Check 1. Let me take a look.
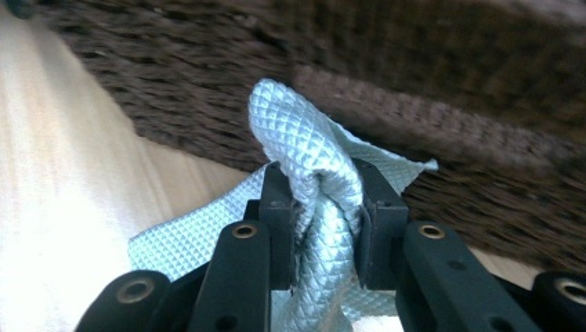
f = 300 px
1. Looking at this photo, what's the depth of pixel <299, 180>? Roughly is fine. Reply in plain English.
Roughly 8 centimeters from the viewpoint.
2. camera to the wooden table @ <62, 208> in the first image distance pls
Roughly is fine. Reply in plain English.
About 16 centimeters.
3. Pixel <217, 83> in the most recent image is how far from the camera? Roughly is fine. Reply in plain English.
11 centimeters or so.
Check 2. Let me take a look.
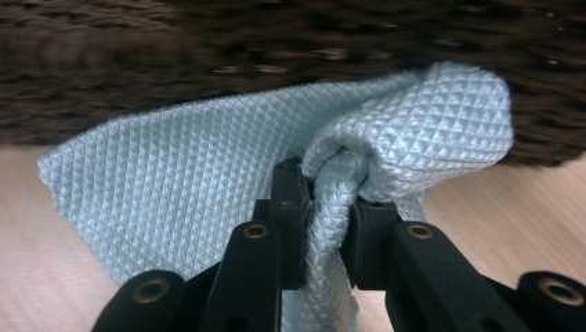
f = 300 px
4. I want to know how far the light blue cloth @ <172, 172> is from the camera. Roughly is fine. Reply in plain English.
I'd say 10 centimeters.
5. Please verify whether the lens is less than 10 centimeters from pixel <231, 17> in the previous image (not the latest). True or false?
True.
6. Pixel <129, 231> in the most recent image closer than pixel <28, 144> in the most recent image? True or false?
True.
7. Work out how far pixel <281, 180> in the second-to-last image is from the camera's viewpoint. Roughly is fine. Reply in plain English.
About 9 centimeters from the camera.
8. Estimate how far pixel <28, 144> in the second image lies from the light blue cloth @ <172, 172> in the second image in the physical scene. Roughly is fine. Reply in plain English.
Best guess: 9 centimeters.
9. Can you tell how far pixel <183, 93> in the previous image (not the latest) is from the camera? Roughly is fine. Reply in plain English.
Around 12 centimeters.
